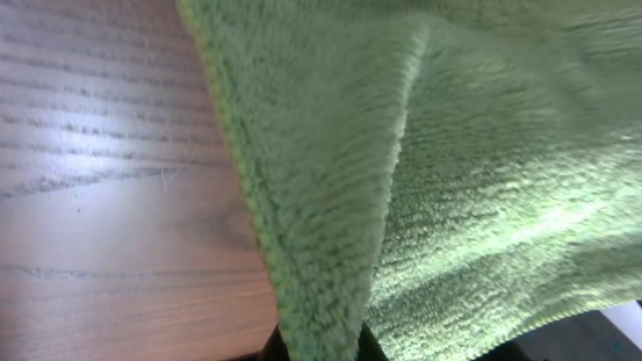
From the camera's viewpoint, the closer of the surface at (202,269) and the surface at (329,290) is the surface at (329,290).
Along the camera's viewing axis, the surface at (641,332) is 262cm out.
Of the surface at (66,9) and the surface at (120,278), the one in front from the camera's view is the surface at (66,9).
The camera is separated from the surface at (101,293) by 19cm.
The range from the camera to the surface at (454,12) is 16cm.
